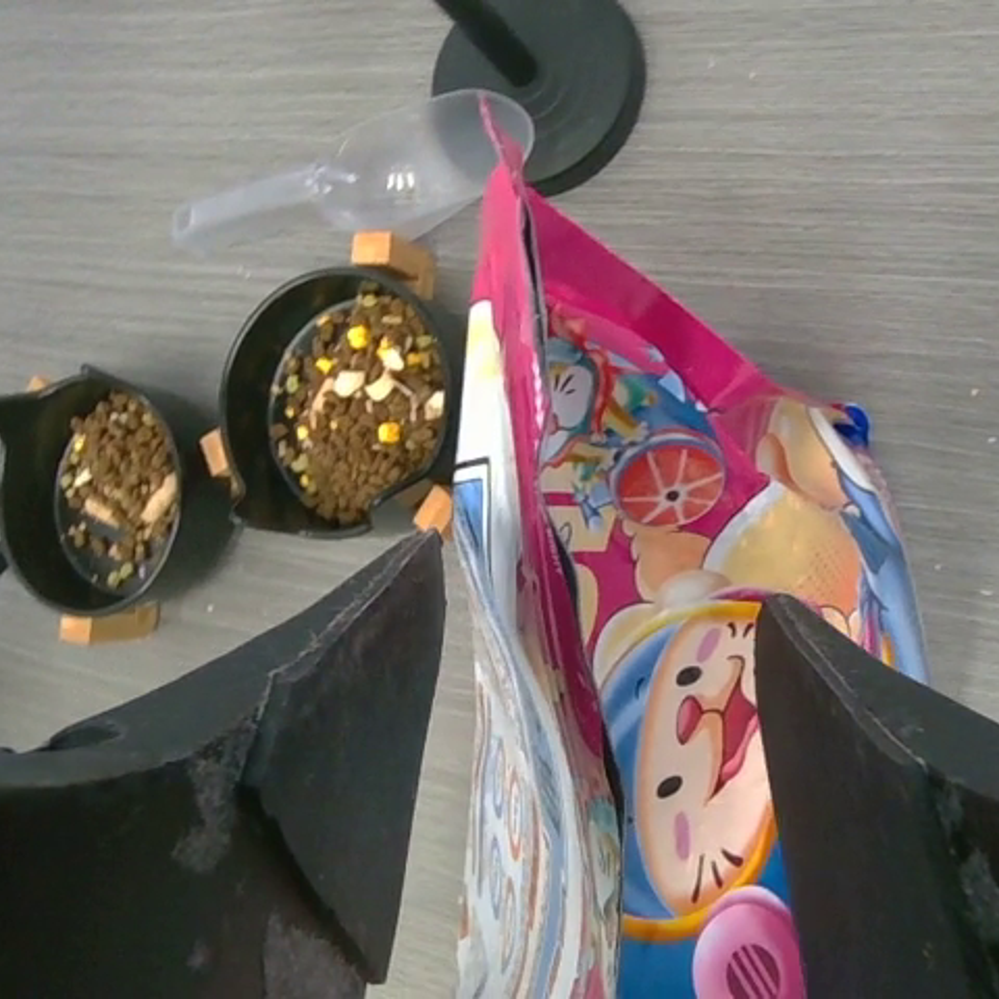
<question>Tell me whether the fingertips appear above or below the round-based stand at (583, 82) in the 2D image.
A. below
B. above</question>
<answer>A.</answer>
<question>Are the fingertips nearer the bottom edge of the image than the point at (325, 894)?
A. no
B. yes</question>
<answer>A.</answer>
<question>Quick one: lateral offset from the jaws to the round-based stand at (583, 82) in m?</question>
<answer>left by 0.008 metres</answer>
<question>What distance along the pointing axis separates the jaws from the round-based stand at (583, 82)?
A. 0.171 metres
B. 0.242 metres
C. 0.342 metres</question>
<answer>C.</answer>
